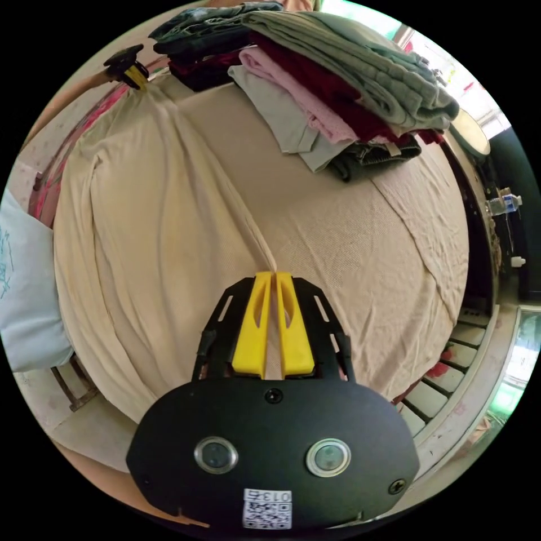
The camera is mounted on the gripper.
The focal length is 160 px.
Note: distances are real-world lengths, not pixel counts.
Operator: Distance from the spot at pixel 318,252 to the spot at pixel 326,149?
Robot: approx. 5.5 inches
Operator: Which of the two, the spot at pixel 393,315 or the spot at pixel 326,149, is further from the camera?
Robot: the spot at pixel 393,315
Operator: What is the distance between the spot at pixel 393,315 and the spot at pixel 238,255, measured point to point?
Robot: approx. 10.0 inches
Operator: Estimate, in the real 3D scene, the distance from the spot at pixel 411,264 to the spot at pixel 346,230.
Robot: approx. 5.6 inches
